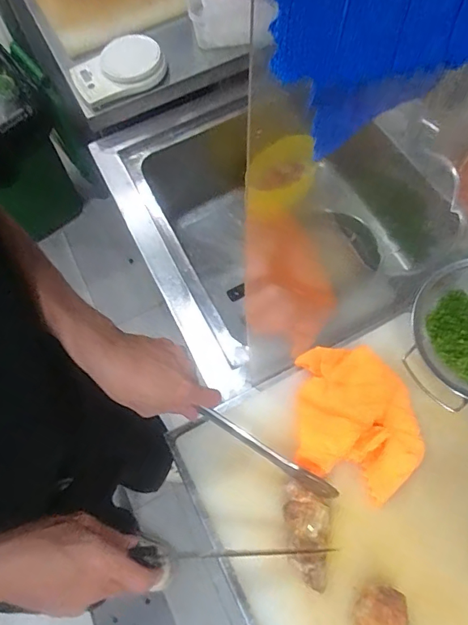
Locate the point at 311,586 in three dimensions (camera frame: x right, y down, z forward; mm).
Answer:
(90, 317, 523)

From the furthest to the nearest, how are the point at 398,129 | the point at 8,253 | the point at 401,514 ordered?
the point at 398,129, the point at 401,514, the point at 8,253

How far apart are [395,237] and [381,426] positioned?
23.85 inches

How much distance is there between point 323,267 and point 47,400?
729 millimetres

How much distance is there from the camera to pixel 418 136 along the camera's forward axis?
0.874 metres

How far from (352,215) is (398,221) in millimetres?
107

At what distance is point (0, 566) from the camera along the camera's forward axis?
0.384 meters

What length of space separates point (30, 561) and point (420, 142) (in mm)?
912

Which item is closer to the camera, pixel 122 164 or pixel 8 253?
pixel 8 253

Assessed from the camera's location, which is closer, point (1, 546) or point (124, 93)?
point (1, 546)

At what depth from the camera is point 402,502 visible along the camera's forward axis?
575mm

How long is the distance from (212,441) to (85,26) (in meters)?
0.990

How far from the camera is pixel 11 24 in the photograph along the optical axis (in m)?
1.418

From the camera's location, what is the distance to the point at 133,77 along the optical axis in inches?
36.77

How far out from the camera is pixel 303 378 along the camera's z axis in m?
0.637

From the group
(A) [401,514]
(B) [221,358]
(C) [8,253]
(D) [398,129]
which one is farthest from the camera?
(D) [398,129]

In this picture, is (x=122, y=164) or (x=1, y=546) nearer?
(x=1, y=546)

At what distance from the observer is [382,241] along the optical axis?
1069 mm

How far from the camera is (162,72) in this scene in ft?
3.122

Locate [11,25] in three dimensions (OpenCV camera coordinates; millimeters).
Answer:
(-699, -902, 1418)

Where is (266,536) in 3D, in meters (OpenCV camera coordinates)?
(0.040, 0.279, 0.564)

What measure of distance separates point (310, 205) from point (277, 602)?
0.846 m

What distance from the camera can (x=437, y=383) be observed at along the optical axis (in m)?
0.582
